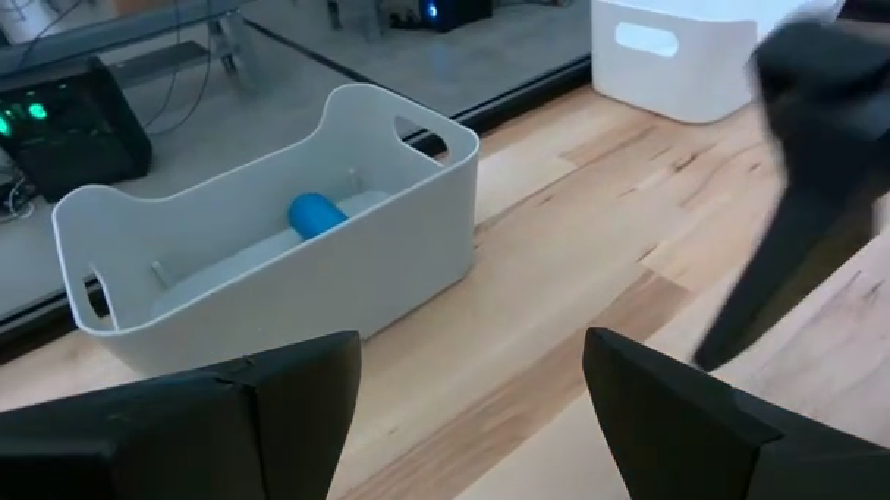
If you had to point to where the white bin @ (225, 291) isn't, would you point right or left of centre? right
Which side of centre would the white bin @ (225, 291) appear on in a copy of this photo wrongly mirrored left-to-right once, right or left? right
